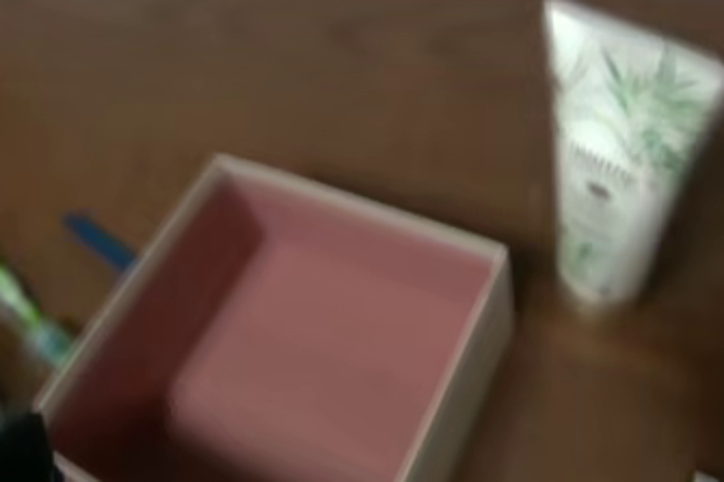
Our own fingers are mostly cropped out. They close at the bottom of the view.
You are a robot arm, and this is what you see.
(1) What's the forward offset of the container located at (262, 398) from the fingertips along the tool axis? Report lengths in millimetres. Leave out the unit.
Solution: 277
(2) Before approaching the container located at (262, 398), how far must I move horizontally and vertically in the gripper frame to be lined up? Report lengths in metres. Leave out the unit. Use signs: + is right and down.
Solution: [-0.074, 0.215]
